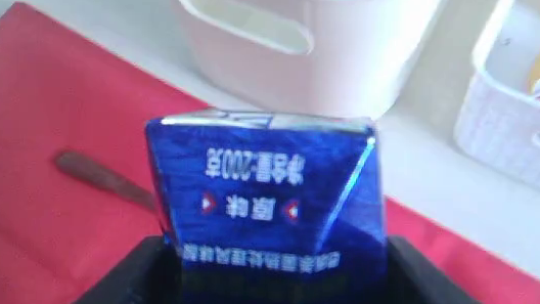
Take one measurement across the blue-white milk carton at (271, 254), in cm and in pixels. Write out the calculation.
True span ≈ 4.1 cm
Endpoints: (177, 254), (387, 254)
Span in pixels = 387 − 177 = 210 px
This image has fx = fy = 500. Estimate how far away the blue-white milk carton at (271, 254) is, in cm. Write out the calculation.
Depth = focal length × true span / span in pixels = 500 × 4.1 / 210 = 9.8 cm
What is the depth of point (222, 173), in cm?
9.3
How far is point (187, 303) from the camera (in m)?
0.095
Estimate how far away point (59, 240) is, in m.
0.323
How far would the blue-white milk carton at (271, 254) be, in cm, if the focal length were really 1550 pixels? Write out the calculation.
Depth = focal length × true span / span in pixels = 1550 × 4.1 / 210 = 30.3 cm
